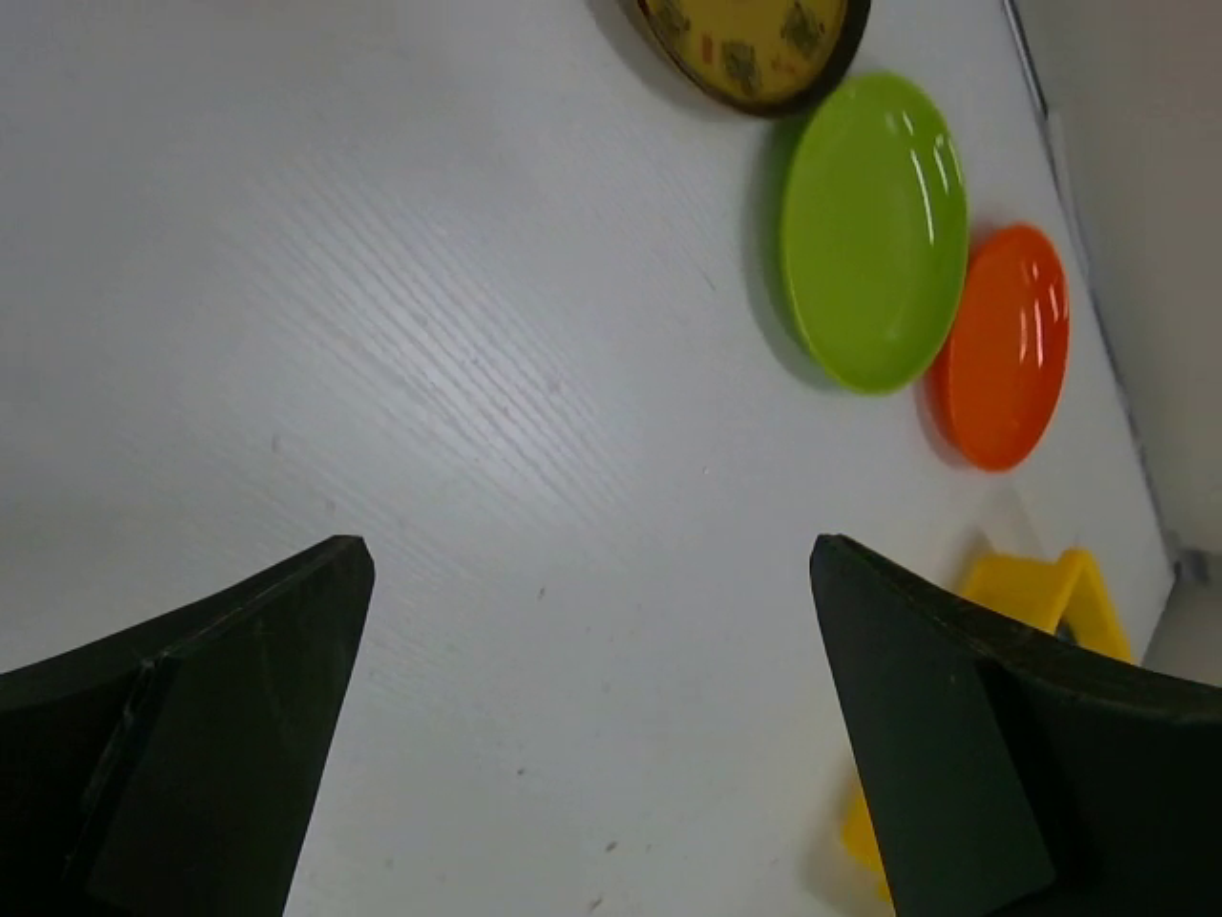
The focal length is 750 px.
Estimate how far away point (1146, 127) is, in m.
0.462
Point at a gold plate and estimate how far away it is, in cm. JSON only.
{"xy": [760, 56], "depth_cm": 30.9}
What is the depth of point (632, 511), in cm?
30.9
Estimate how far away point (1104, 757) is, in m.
0.062
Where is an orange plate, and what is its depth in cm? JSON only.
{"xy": [999, 371], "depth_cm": 46.8}
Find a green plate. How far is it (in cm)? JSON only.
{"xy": [875, 199], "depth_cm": 36.6}
